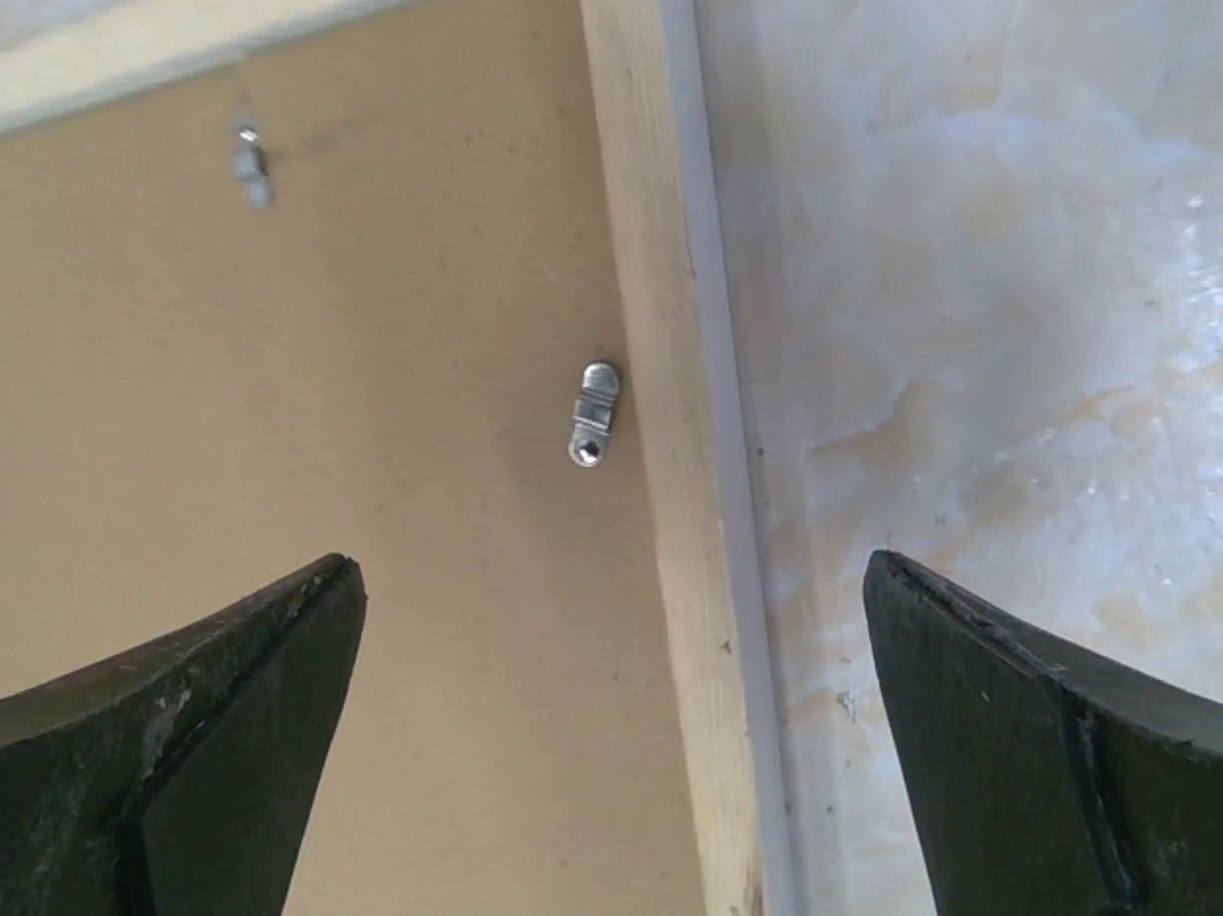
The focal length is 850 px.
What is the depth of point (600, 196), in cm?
17.8
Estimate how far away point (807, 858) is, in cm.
19.8
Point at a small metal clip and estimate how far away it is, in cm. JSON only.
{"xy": [590, 413], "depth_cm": 18.8}
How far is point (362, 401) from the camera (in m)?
0.21
